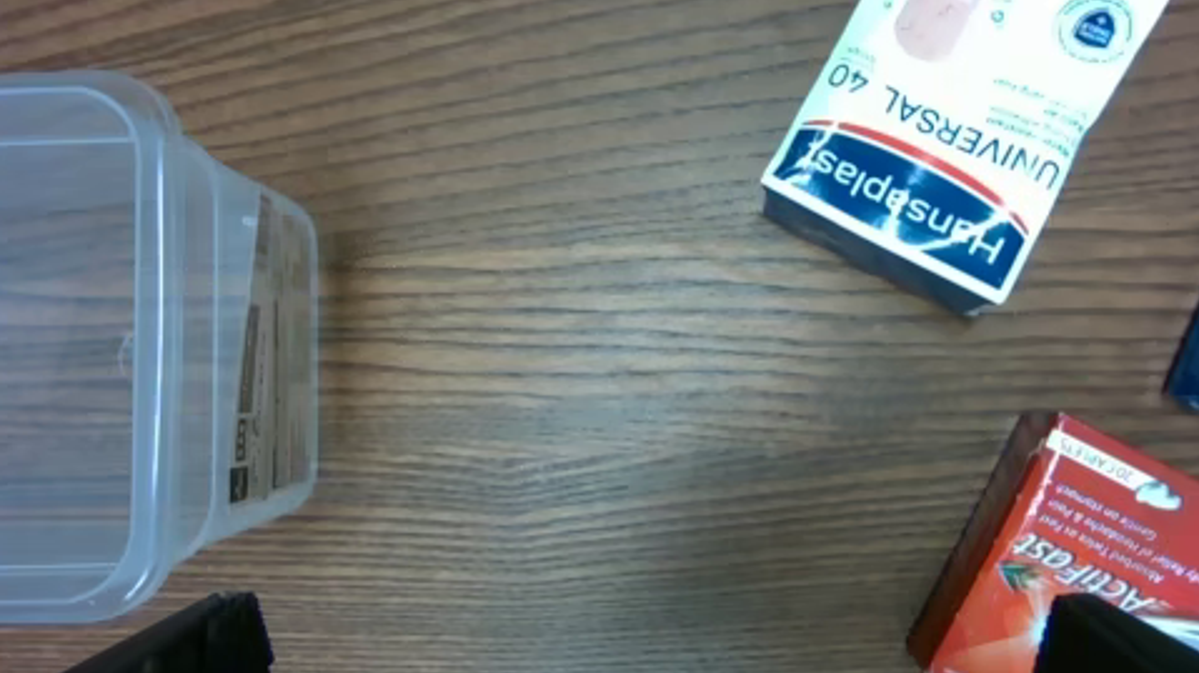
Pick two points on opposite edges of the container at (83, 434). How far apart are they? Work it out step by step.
Physical size ≈ 13.2 cm
Edge pixels: (82, 73), (82, 621)
Size in pixels = 621 - 73 = 548 px
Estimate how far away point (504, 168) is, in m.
0.287
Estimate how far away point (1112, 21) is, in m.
0.230
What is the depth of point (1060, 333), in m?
0.265
